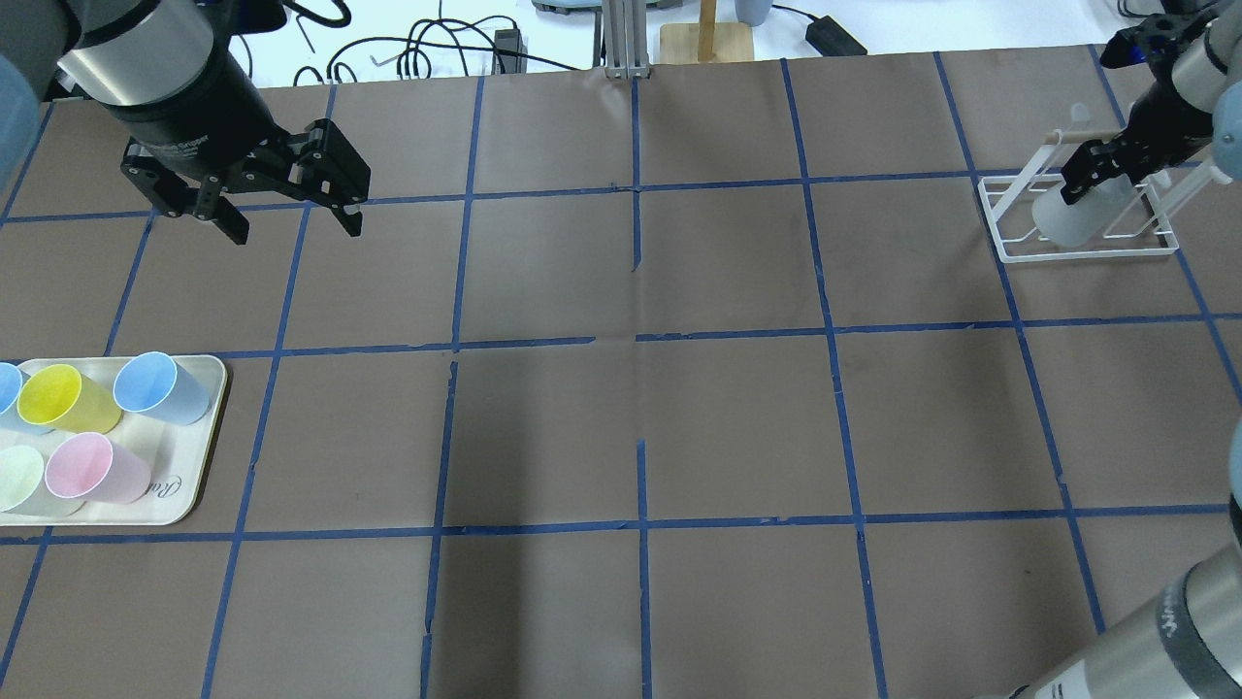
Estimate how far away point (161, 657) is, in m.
0.755
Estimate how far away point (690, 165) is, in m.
0.993
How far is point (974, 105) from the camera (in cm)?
100.2
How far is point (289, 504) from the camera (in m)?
0.819
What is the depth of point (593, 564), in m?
0.771
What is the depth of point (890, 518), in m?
0.773
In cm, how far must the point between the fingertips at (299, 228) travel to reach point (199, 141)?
14.5
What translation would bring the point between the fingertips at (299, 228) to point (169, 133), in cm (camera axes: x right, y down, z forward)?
0.0, -2.7, -15.4
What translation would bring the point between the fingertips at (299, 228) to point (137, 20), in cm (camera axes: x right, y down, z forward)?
1.9, -6.5, -20.6
